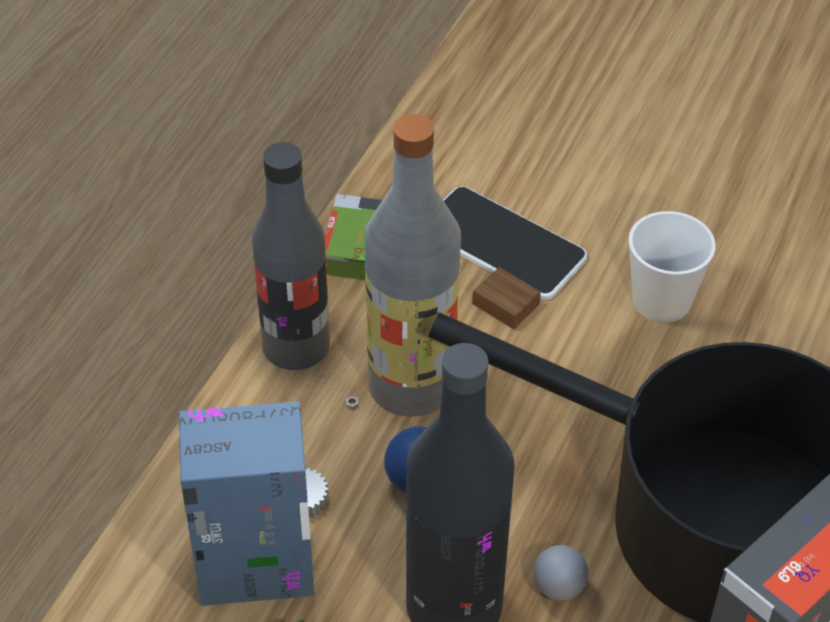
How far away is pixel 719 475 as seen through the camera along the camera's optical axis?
142.2cm

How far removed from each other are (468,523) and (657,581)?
21.4 cm

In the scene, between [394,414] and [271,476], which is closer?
[271,476]

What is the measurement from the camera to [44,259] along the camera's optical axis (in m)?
2.827

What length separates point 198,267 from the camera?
2.817 metres

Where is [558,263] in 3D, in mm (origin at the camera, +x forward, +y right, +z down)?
(1571, 131, -43)

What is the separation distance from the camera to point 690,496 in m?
1.409

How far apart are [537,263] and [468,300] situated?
0.245 ft

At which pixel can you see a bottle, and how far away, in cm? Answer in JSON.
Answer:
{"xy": [290, 266], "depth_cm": 139.6}

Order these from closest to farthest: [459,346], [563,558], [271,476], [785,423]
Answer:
[459,346], [271,476], [563,558], [785,423]

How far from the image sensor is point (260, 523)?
4.149 ft

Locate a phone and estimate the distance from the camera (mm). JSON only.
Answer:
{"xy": [513, 243], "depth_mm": 1587}

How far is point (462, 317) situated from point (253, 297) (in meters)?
1.274

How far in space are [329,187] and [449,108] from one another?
48.61 inches

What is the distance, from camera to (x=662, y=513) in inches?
49.91

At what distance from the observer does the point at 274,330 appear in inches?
57.59

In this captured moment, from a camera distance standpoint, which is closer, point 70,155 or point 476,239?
point 476,239

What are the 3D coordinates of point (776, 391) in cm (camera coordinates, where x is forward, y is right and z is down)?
(140.3, 29.5, 6.6)

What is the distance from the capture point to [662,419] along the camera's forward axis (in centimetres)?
141.1
